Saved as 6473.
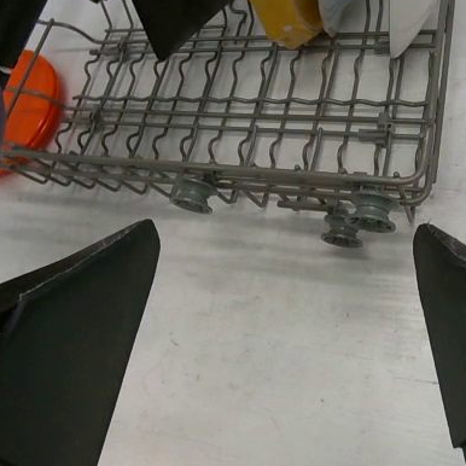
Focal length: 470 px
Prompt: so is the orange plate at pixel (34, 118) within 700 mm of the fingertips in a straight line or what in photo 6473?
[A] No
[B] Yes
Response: [B]

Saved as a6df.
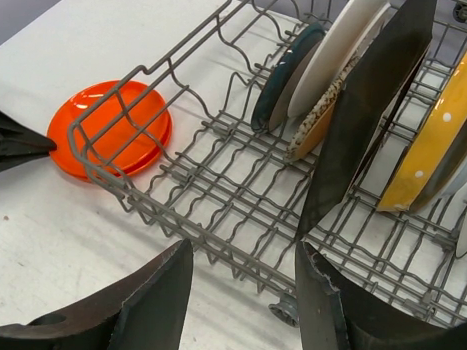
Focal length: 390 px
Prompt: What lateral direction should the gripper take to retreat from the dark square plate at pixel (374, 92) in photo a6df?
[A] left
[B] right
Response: [A]

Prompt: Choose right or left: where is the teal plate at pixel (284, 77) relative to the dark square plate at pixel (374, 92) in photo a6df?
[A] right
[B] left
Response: [B]

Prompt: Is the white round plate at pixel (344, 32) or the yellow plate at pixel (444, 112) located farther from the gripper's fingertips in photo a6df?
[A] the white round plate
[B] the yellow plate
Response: [A]

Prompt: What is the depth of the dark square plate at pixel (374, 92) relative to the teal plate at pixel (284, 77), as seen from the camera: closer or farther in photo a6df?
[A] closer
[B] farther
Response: [A]

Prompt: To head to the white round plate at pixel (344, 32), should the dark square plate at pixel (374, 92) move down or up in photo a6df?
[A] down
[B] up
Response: [B]

